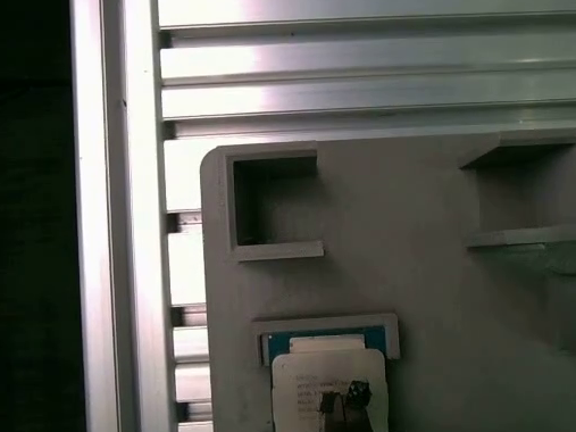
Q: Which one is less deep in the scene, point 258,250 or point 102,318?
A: point 258,250
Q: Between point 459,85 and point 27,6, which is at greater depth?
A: point 27,6
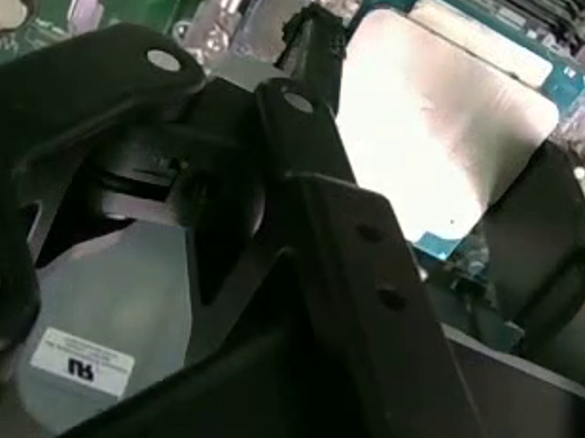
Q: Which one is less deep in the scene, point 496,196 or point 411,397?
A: point 411,397
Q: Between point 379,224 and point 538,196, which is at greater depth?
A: point 538,196
